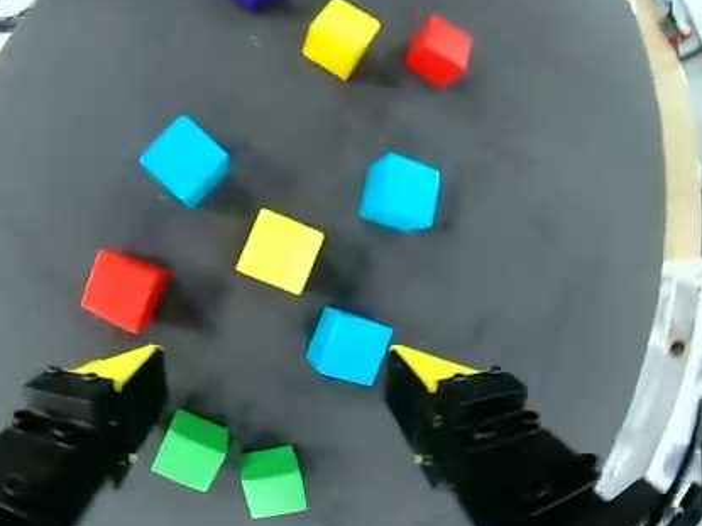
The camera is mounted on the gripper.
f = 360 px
### Tell me whether the green cubes near (191, 452) is closer to the camera than the surface at (569, 161).
yes

### What's the depth to the surface at (342, 102), in cm? Round it. Leave out the unit.
19

### What is the distance between the camera and the surface at (329, 504), in cm? Round it. Leave out the unit.
19

### What is the depth value of the surface at (332, 472), in cm? Round it. Leave out the unit.
19

### Guess how far the surface at (383, 144) is from the lens. Report lengths in cm. Round it. Leave out the unit.
20

### Is the surface at (335, 476) less than 9.3 centimeters out from the lens?
no

### Estimate the distance between the camera and the surface at (428, 153). Report lengths in cm. Round it. Leave out the unit.
21

